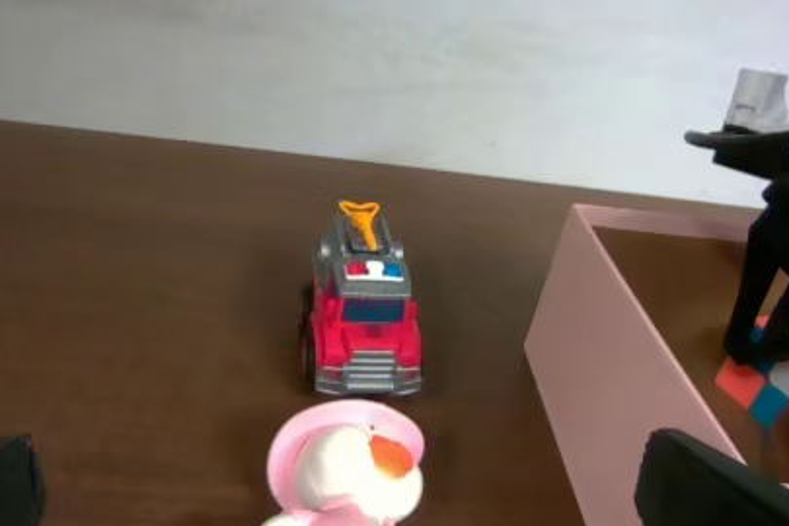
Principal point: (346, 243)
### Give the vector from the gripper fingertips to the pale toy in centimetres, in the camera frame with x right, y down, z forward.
0.3, 4.7, 15.6

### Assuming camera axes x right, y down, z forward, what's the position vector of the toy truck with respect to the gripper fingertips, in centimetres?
1.1, 1.1, 22.3

